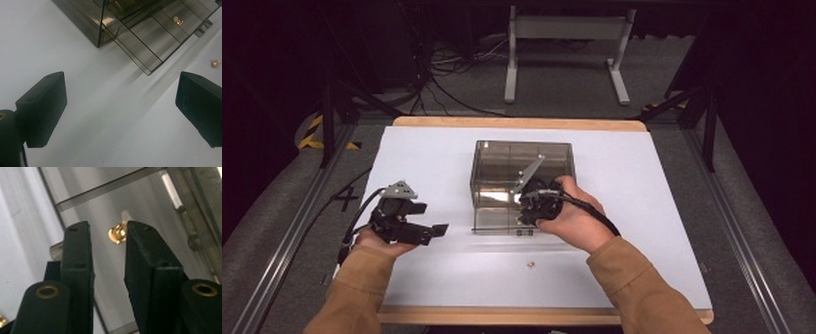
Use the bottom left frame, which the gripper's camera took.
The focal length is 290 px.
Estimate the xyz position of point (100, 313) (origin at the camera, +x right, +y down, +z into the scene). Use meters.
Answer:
(-0.007, 0.040, 0.189)

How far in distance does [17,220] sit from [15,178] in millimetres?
29

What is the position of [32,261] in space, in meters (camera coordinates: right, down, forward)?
(-0.052, 0.007, 0.185)

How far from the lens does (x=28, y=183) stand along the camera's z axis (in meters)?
0.19

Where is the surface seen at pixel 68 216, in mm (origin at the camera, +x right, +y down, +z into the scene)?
(-28, -23, 189)

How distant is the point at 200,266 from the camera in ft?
0.65

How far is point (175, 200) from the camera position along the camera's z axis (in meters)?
0.20

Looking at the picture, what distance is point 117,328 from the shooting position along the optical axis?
0.19 m

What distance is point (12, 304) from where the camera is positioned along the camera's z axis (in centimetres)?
18.2

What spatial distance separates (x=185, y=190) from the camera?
18.3 centimetres

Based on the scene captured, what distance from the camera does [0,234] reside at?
0.600 feet

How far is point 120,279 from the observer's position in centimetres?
19.1

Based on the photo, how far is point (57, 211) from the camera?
18.8cm
